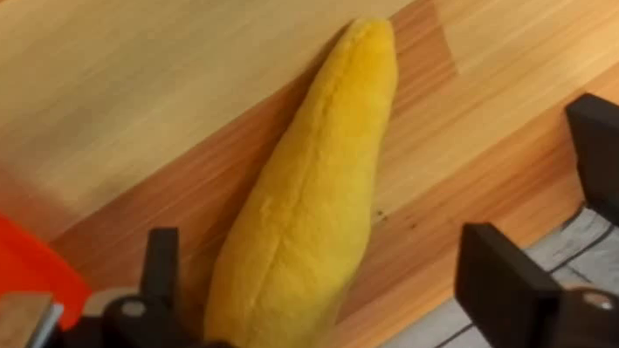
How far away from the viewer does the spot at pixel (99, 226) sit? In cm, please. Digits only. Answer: 18.2
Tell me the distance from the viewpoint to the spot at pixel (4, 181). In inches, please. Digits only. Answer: 6.5
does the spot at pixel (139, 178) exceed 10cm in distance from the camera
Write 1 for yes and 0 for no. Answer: 1
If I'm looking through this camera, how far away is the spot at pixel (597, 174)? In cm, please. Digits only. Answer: 23.7
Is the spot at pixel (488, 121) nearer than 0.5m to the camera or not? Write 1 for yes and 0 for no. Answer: 1
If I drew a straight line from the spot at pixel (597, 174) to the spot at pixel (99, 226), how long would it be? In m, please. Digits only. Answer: 0.170
